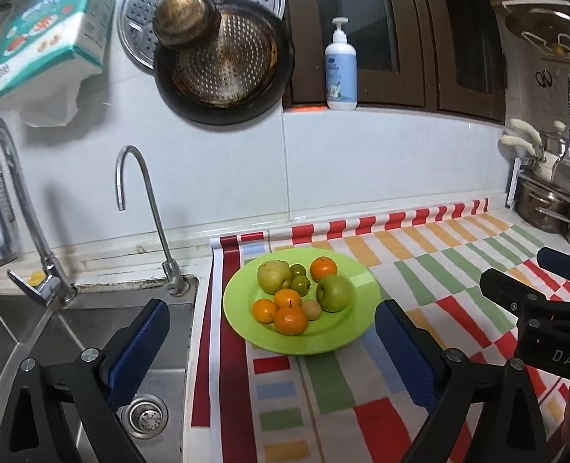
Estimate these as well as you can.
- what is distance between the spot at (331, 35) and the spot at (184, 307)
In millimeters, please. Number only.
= 592
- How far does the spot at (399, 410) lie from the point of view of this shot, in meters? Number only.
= 0.195
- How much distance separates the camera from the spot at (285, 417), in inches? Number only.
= 8.1
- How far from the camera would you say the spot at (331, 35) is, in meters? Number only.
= 0.414
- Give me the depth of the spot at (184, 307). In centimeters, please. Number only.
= 38.0
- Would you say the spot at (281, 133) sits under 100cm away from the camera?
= yes
